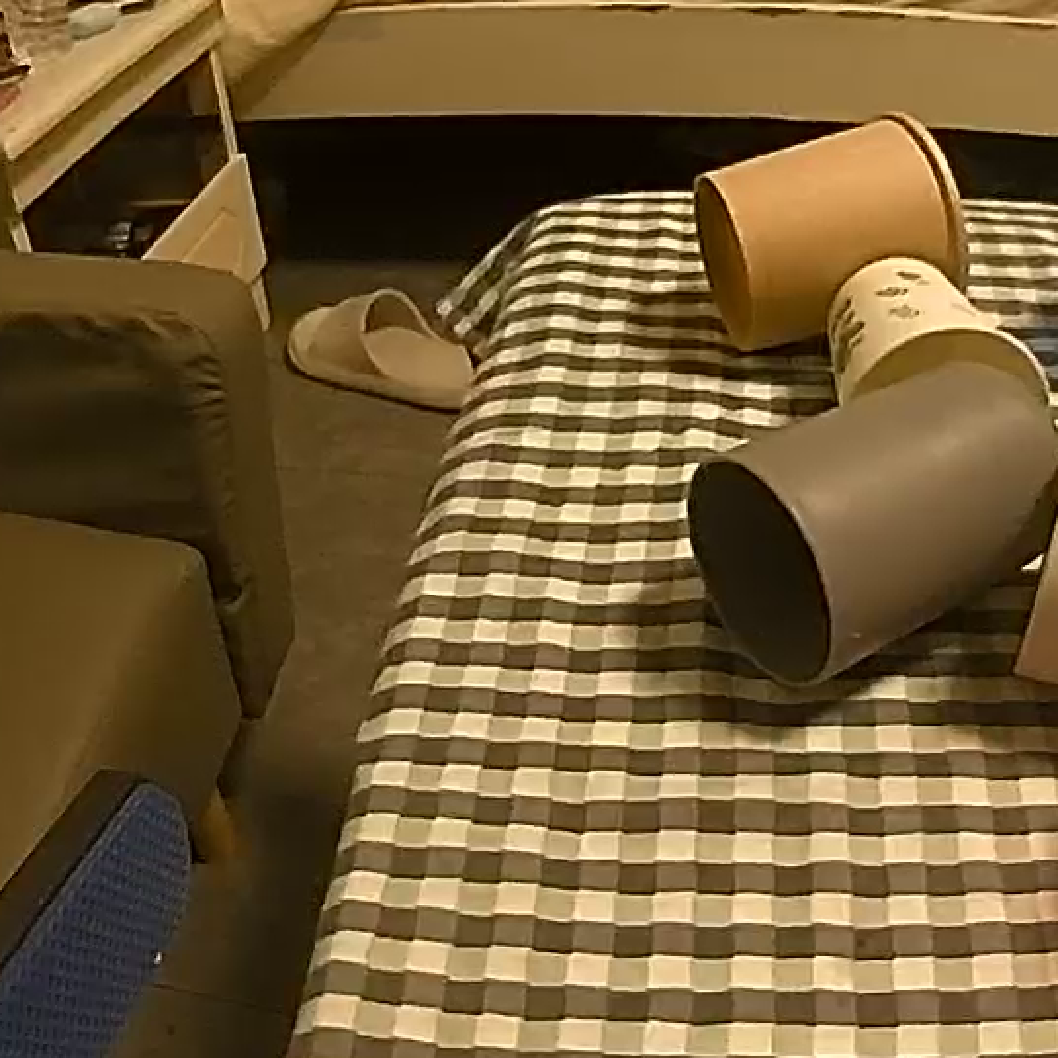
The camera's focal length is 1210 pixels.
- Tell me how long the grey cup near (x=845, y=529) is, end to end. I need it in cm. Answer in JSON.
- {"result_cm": 11.6}
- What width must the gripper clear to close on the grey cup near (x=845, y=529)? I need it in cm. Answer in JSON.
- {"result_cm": 6.6}
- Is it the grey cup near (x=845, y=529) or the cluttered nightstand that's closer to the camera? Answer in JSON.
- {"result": "grey cup"}
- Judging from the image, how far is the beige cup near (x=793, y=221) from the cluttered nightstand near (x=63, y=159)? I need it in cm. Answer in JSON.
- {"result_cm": 79.1}
